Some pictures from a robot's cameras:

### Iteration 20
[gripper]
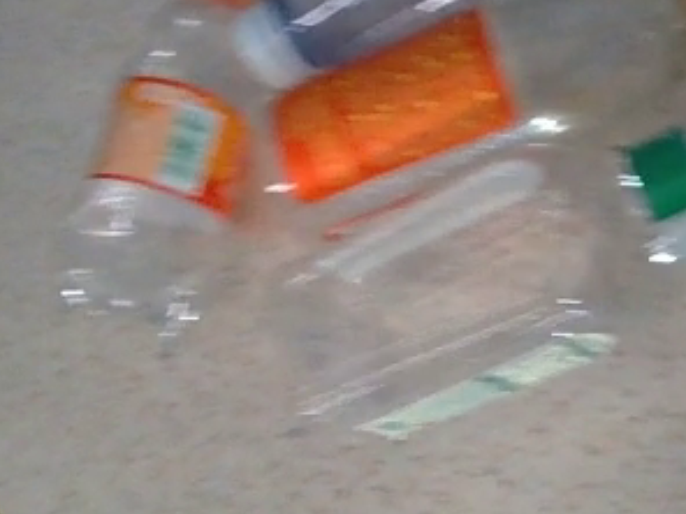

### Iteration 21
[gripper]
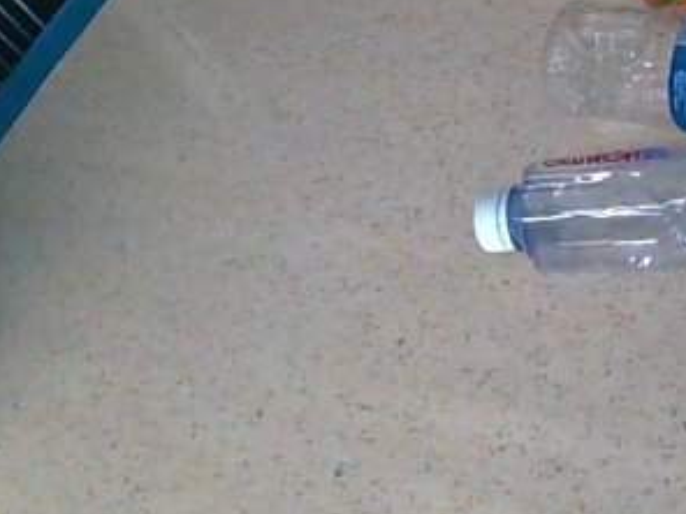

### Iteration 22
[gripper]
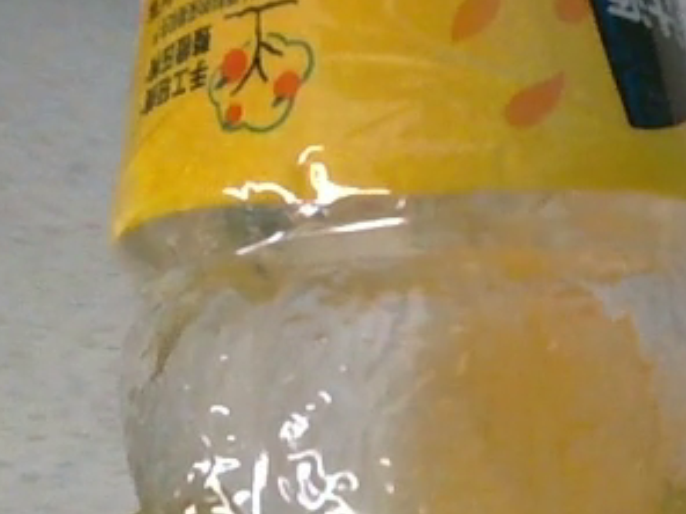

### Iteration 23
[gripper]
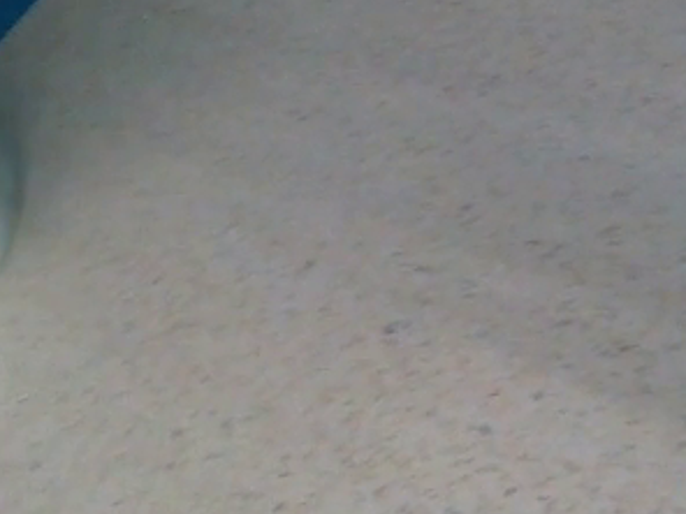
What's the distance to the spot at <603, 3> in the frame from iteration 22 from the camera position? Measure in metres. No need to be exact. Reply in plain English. I'd say 0.07m.
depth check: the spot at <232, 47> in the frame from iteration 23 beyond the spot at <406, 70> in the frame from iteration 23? Yes.
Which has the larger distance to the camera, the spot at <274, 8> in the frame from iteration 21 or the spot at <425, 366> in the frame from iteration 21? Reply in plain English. The spot at <274, 8> in the frame from iteration 21 sits farther back.
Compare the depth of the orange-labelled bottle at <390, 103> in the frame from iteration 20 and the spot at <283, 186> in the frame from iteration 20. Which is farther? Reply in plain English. The spot at <283, 186> in the frame from iteration 20 is farther.
